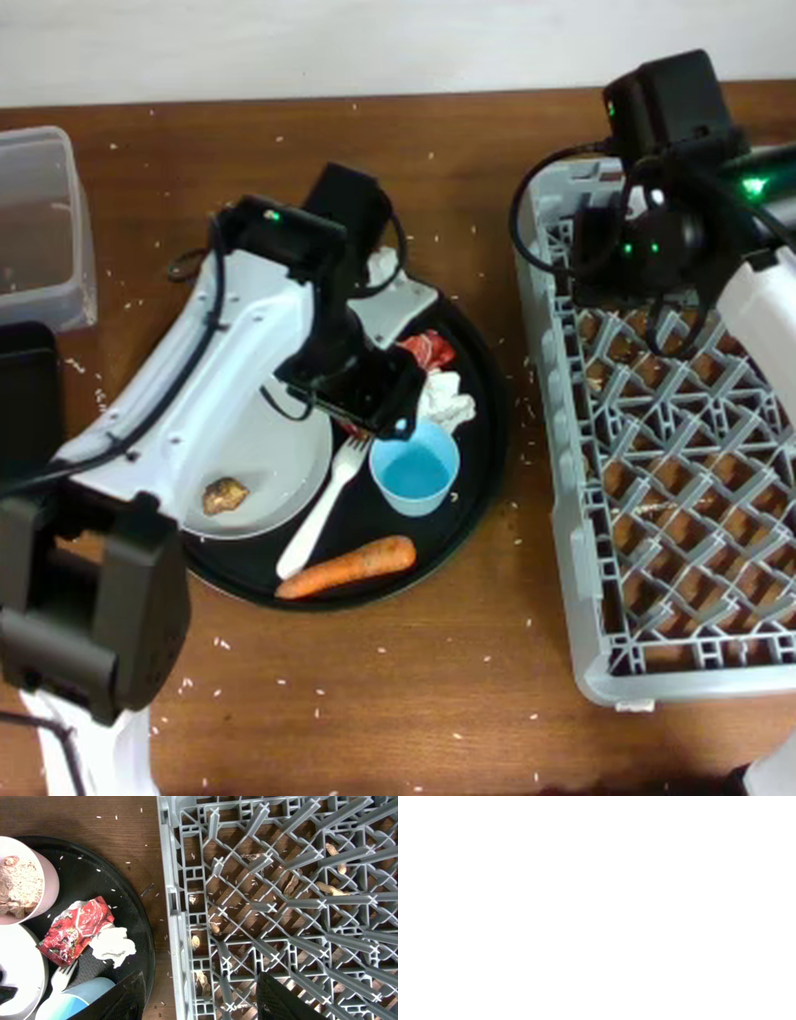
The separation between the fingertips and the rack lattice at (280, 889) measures 25.0 centimeters.
